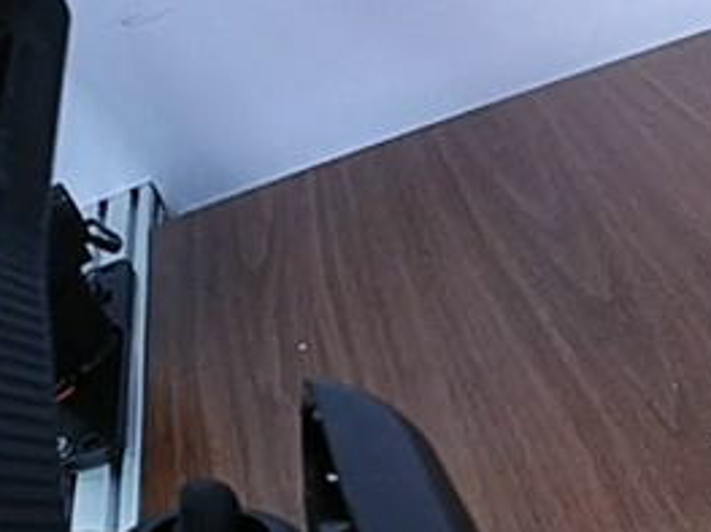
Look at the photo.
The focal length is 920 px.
The point at (352, 44) vs the point at (152, 433): is the first one farther from the camera? Yes.
Need the closer of the point at (701, 166) and the point at (198, 214) to the camera. Answer in a sentence. It looks like the point at (701, 166) is nearer.
Range to the point at (587, 95)? Tell me briefly. 66.8cm from the camera.
How far does the camera sit from the point at (228, 411)? Tell me briefly. 51.3cm.
How far does the point at (701, 166) sit from the point at (198, 214)? Tell me briefly. roughly 37.0cm
the depth at the point at (206, 425)? Tell me briefly. 50.8cm or so.
